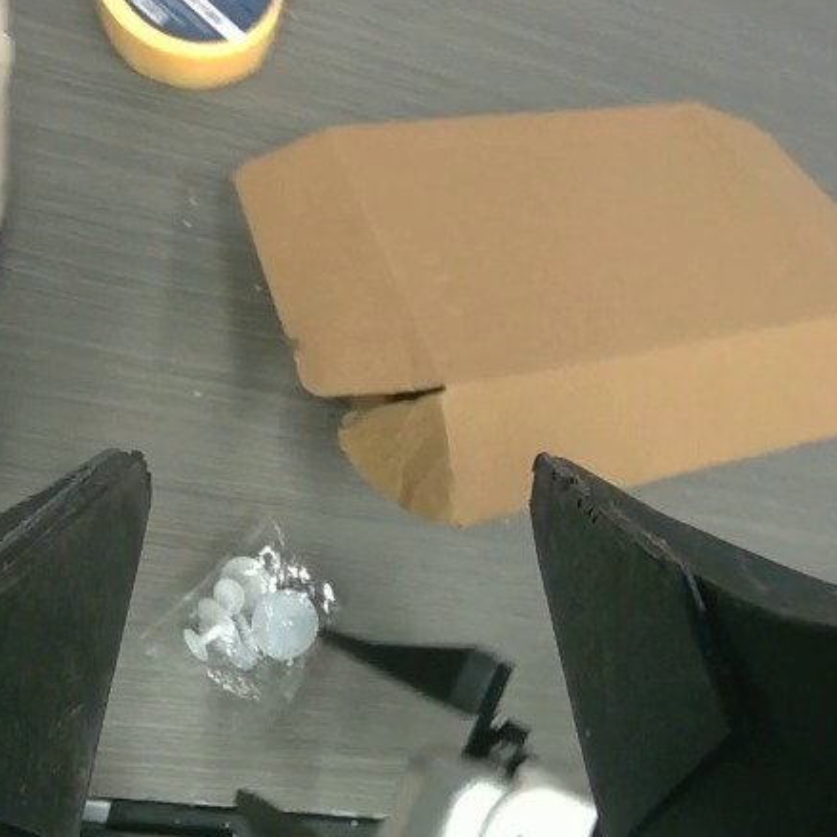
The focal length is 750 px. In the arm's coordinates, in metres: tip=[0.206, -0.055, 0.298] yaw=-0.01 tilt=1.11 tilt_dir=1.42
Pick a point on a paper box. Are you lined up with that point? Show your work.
Paper box: at (626, 292)
Going straight down, the gripper lands at: (208, 519)
Error right in the picture ≈ 0.185 m
Error up in the picture ≈ 0.105 m
Picture right, in the arm's axes = (cos(yaw), sin(yaw)) = (cos(-0.01), sin(-0.01)) = (1.000, -0.010)
Picture up, in the arm's axes = (-sin(yaw), cos(yaw)) = (0.010, 1.000)
Move = error right * picture right + error up * picture up = 0.185 * (1.000, -0.010) + 0.105 * (0.010, 1.000) = (0.186, 0.103) m
New position = tip + move = (0.206, -0.055) + (0.186, 0.103) = (0.392, 0.048) m
Distance to move = sqrt(0.186^2 + 0.103^2) = 0.213 m
Lined up (within 0.02 m)? 0.213 >= 0.02, so no
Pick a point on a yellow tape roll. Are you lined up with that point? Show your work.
Yellow tape roll: at (182, 63)
Going straight down, the gripper lands at: (208, 519)
Error right in the picture ≈ -0.028 m
Error up in the picture ≈ 0.255 m
Picture right, in the arm's axes = (cos(yaw), sin(yaw)) = (cos(-0.01), sin(-0.01)) = (1.000, -0.010)
Picture up, in the arm's axes = (-sin(yaw), cos(yaw)) = (0.010, 1.000)
Move = error right * picture right + error up * picture up = -0.028 * (1.000, -0.010) + 0.255 * (0.010, 1.000) = (-0.025, 0.255) m
New position = tip + move = (0.206, -0.055) + (-0.025, 0.255) = (0.181, 0.200) m
Distance to move = sqrt((-0.025)^2 + 0.255^2) = 0.256 m
Lined up (within 0.02 m)? 0.256 >= 0.02, so no
